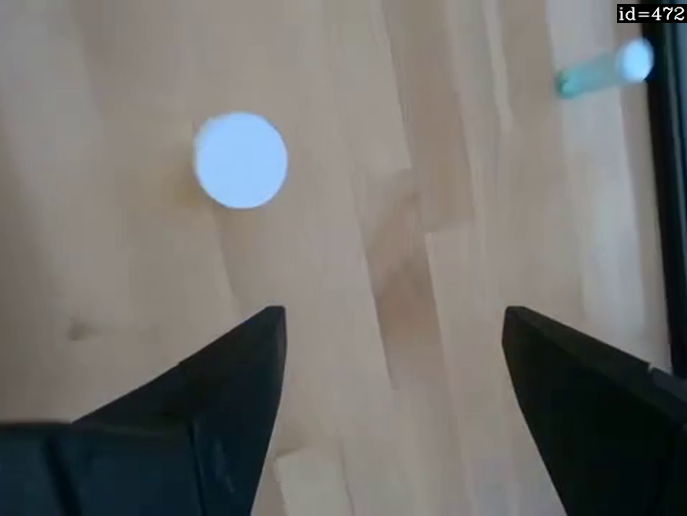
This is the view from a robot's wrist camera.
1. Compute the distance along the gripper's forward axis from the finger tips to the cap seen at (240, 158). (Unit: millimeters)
122 mm
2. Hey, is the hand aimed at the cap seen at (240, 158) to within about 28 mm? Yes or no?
no
